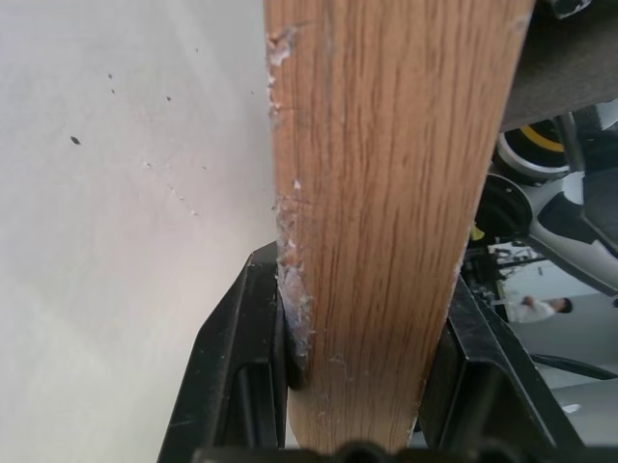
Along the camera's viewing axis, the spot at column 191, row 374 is 6 centimeters out.
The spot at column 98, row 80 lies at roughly 15 centimeters from the camera.
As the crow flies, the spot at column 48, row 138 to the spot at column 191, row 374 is 11 centimeters.
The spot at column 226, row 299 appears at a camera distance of 7 centimeters.
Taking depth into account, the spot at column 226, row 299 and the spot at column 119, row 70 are 13 centimeters apart.
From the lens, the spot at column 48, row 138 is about 13 centimeters away.
